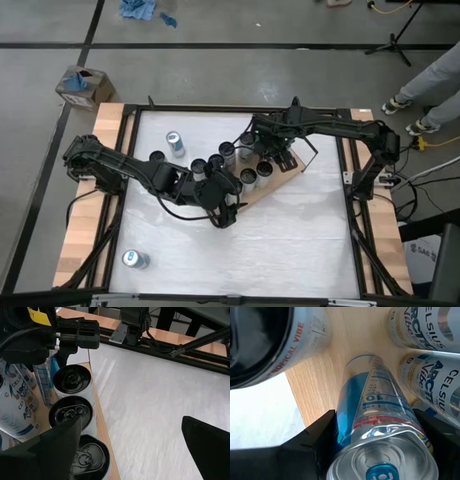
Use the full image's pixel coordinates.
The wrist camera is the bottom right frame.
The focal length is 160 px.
Find the distance between the blue can @ (374, 446) and the camera. In m, please. Tell me briefly.
I'd say 0.07 m.

